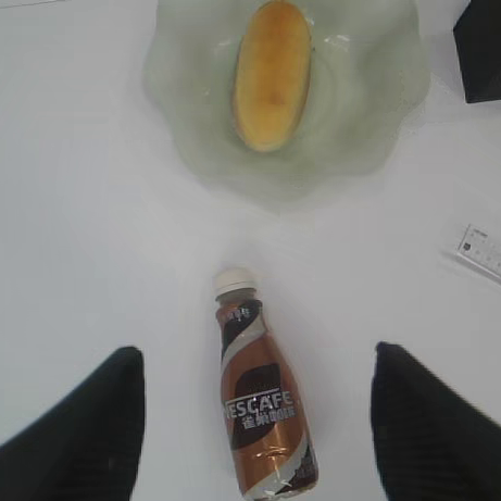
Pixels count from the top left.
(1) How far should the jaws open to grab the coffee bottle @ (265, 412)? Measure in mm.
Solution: ~55 mm
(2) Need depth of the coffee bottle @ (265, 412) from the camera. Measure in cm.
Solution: ~37.0 cm
